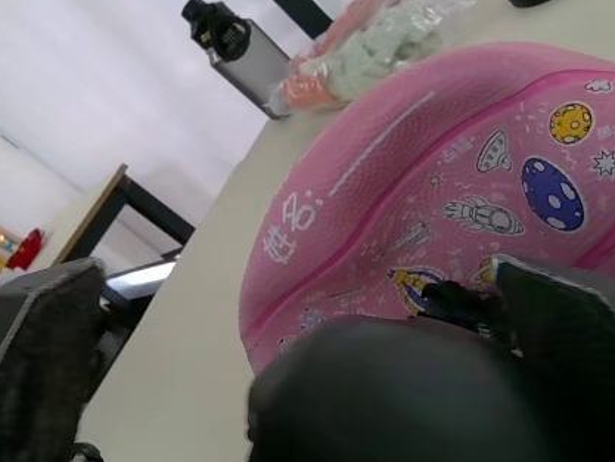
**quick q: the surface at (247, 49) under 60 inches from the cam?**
yep

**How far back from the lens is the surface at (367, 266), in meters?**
0.222 meters

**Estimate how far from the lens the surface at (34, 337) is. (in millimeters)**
68 millimeters

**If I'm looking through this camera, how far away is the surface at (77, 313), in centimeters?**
8.3 centimeters

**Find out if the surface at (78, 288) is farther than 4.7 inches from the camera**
nope

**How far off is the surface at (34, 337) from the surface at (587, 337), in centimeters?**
6.9 centimeters

